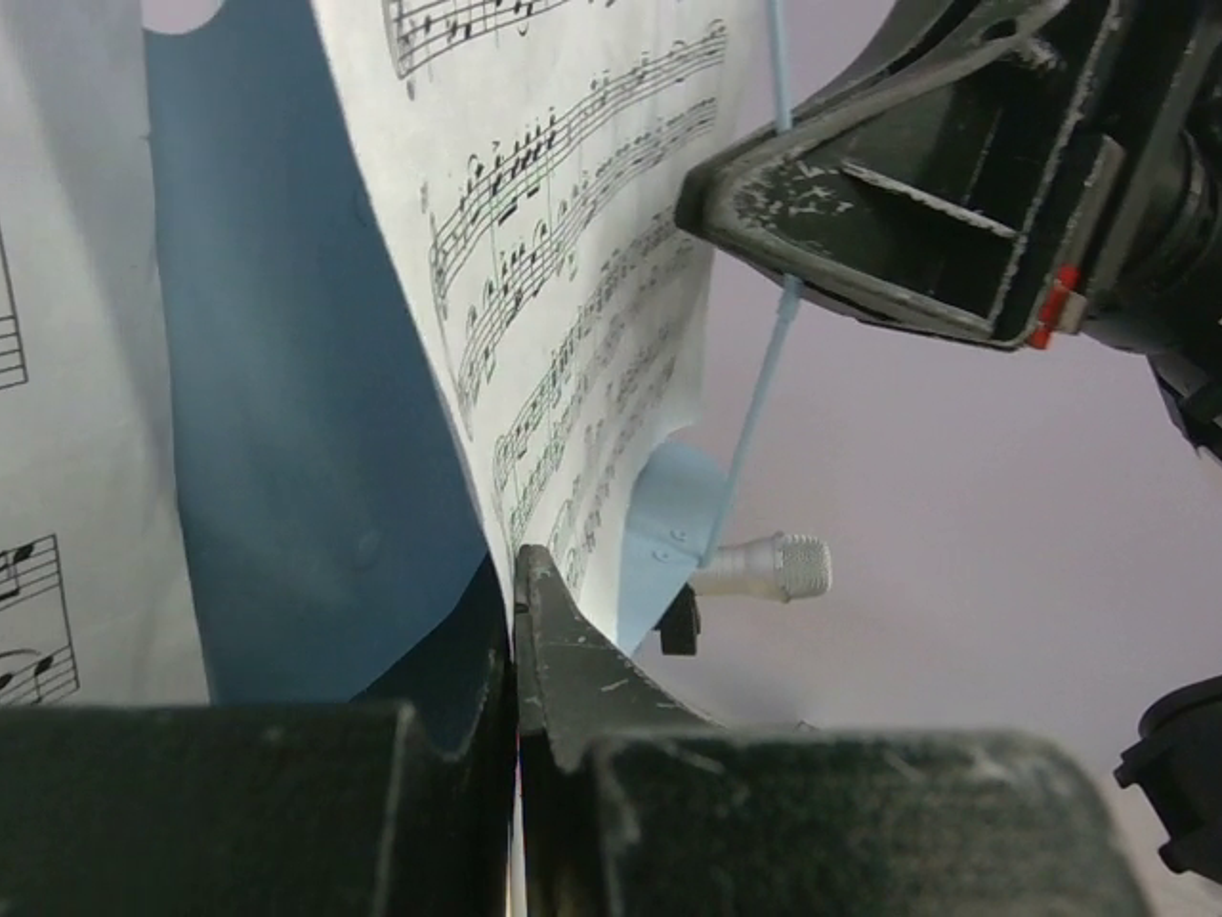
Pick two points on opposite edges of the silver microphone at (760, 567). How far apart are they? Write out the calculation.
Physical span ~ 4.3 cm
Edge pixels: (760, 537), (760, 598)
Span in the image = 598 - 537 = 61 px
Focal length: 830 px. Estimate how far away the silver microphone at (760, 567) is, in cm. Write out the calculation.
Distance from the camera = focal length * physical span / span in the image = 830 * 4.3 / 61 = 58.5 cm
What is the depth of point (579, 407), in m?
0.173
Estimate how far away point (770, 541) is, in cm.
57.9
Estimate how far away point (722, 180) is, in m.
0.166
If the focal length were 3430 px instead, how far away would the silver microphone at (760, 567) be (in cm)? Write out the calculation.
Distance from the camera = focal length * physical span / span in the image = 3430 * 4.3 / 61 = 241.8 cm
